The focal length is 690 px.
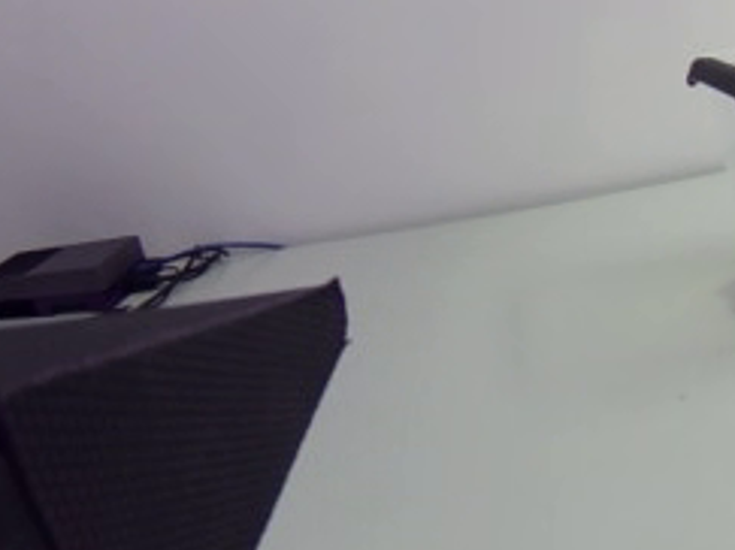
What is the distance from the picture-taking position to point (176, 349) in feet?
0.239

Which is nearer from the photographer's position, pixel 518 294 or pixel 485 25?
pixel 518 294

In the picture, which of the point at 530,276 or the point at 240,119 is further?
the point at 240,119

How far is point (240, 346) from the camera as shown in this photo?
84mm

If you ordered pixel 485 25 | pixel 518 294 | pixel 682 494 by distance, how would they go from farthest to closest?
pixel 485 25 > pixel 518 294 > pixel 682 494

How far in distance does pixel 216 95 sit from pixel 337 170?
0.595ft

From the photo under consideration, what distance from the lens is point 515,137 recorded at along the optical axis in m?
0.776

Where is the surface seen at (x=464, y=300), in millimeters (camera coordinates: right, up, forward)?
(84, -23, 603)

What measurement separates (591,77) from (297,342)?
72.6cm

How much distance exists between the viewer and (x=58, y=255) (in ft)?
2.824

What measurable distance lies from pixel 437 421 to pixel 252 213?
50.3cm

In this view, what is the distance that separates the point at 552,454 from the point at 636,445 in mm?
49

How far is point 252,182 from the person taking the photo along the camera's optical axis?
2.835ft

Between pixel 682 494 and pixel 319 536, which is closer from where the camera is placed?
pixel 682 494

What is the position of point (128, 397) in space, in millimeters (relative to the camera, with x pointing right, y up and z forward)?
(-25, -13, 66)

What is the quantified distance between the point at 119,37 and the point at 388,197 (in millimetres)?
412

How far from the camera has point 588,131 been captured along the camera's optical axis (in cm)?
75.5

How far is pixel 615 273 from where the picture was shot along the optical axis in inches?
22.30

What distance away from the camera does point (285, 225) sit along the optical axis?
0.876 metres

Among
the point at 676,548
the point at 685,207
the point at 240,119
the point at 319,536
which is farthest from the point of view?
the point at 240,119

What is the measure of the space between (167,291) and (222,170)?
172mm

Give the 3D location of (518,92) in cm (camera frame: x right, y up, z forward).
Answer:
(17.2, 21.0, 75.5)

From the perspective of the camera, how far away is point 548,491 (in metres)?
0.354
